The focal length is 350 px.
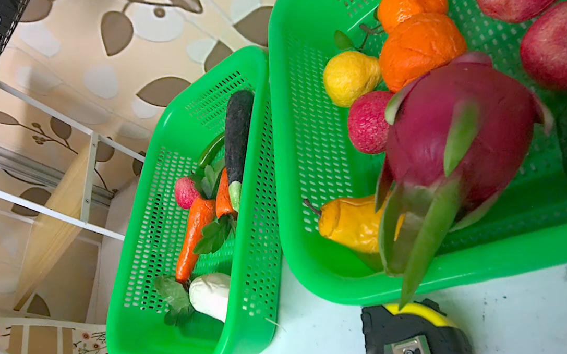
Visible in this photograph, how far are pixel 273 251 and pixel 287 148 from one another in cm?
11.6

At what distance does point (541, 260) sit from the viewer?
0.605ft

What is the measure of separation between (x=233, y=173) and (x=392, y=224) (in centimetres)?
24.6

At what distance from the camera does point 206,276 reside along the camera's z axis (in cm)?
41.4

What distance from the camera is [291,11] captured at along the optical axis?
430 millimetres

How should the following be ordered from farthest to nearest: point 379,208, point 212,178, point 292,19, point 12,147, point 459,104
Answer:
point 12,147, point 212,178, point 292,19, point 379,208, point 459,104

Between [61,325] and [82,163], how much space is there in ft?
0.87

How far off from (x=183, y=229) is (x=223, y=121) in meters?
0.17

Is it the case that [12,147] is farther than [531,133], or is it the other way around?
[12,147]

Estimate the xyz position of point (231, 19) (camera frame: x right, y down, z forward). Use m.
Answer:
(-0.081, -0.223, 0.536)

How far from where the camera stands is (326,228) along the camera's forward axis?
28.7cm

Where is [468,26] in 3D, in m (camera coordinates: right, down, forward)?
(0.168, -0.132, 0.369)

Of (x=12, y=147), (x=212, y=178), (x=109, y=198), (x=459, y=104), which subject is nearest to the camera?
(x=459, y=104)

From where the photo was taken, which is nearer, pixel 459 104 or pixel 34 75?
pixel 459 104

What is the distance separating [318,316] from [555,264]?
213 millimetres

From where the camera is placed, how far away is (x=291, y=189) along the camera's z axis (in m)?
0.31

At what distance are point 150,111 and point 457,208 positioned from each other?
59.7 centimetres

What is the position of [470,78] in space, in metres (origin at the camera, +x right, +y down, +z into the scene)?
(0.114, -0.057, 0.246)

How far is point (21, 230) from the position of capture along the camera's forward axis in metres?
0.73

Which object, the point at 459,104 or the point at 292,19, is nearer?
the point at 459,104

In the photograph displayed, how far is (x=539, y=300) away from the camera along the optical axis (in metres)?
0.26

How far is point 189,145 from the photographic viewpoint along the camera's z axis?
0.58 meters

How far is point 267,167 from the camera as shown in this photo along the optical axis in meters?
0.38
